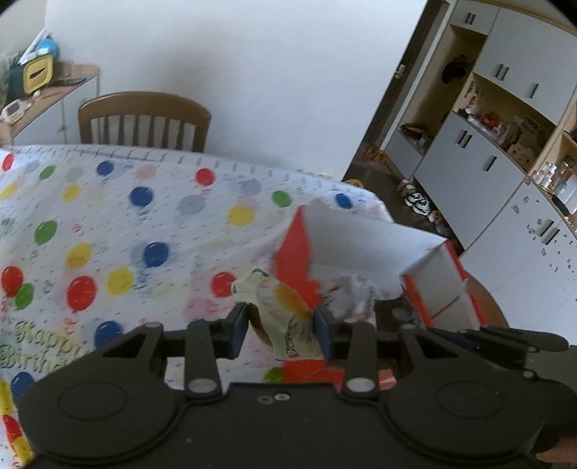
> Under 260 cm from the camera, the spot at pixel x=278, y=109? Format: JSON
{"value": true}
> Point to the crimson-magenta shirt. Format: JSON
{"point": null}
> Guess how far the spot at pixel x=174, y=342 is from the lens. [centimeters] Format: JSON
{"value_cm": 9.0}
